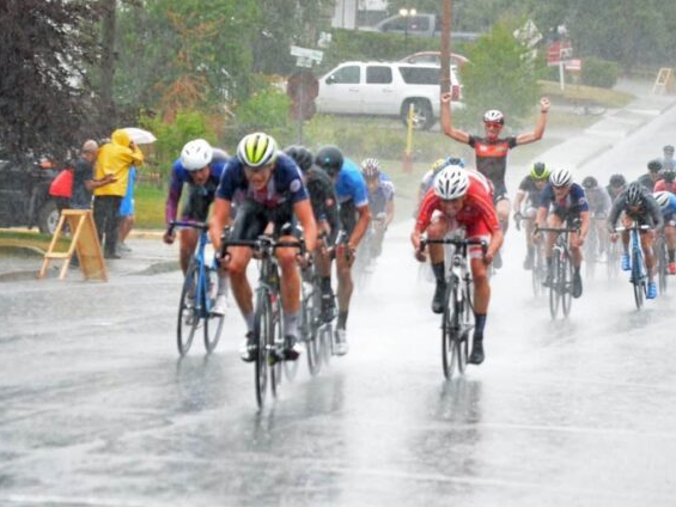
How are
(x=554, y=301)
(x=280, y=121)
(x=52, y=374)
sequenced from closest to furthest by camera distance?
(x=52, y=374) → (x=554, y=301) → (x=280, y=121)

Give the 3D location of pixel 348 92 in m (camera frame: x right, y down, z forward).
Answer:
(0.34, -5.00, 60.39)

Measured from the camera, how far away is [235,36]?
154 ft

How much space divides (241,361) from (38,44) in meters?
13.6

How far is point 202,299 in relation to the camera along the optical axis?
49.7ft

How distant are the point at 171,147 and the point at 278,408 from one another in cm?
2577

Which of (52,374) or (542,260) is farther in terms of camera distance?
(542,260)

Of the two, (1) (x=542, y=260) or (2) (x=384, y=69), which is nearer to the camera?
(1) (x=542, y=260)

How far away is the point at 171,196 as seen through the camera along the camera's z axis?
15169mm

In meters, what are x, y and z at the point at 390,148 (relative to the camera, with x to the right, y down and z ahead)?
(1.44, -2.86, 53.00)

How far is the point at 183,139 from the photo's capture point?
37397mm

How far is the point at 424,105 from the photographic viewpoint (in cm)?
5878

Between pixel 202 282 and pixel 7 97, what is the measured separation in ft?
42.4

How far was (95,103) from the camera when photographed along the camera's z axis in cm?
2891

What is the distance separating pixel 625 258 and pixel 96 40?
10552 millimetres

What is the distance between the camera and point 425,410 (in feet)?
41.6

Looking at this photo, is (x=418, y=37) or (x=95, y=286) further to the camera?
(x=418, y=37)

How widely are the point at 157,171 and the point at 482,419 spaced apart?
29.0 metres

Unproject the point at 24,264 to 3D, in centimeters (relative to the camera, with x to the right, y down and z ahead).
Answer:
(-409, 15, 2530)

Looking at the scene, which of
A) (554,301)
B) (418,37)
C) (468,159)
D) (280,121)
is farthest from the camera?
(418,37)

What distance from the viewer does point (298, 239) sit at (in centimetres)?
1258

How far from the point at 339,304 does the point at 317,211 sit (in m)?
1.37

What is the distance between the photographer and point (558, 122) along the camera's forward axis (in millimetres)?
66344
